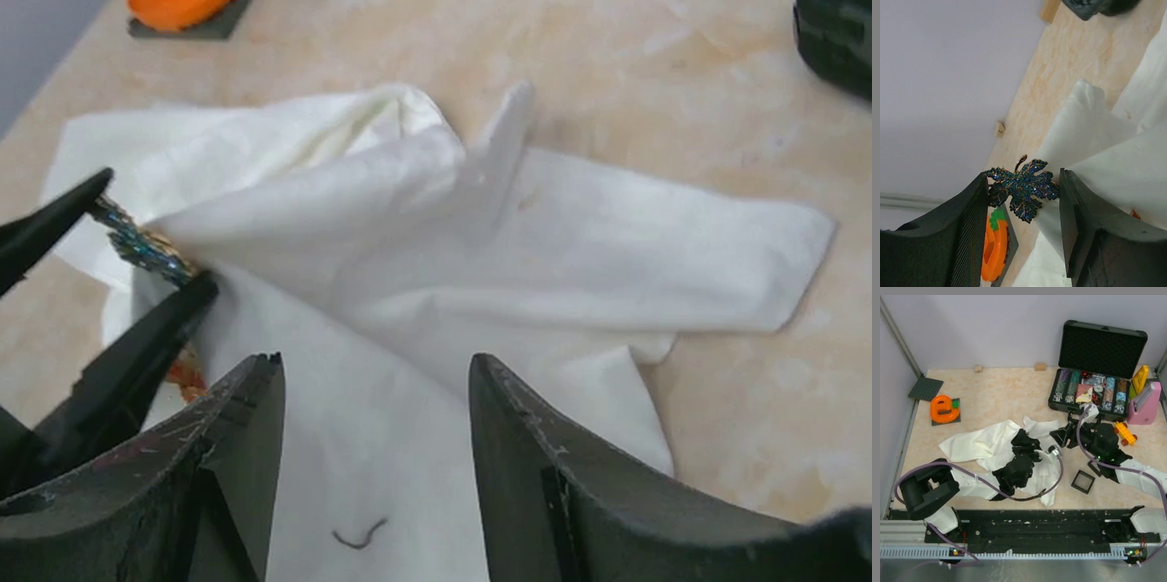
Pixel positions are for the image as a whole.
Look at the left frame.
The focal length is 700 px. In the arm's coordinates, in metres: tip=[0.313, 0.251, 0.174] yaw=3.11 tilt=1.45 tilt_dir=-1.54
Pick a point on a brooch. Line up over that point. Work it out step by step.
Brooch: at (139, 242)
Spot straight below the gripper: (561, 523)
Gap right in the image ≈ -0.083 m
Gap up in the image ≈ 0.060 m
Image right, in the arm's axes = (cos(yaw), sin(yaw)) = (cos(3.11), sin(3.11)) = (-1.000, 0.032)
Image up, in the arm's axes = (-sin(yaw), cos(yaw)) = (-0.032, -1.000)
Move = gap right * image right + gap up * image up = -0.083 * (-1.000, 0.032) + 0.060 * (-0.032, -1.000) = (0.081, -0.063) m
Goal = tip + move = (0.313, 0.251) + (0.081, -0.063) = (0.394, 0.188) m
Length of the move = sqrt(0.081^2 + (-0.063)^2) = 0.103 m
Lined up to begin with (within 0.02 m)? 0.103 >= 0.02, so no
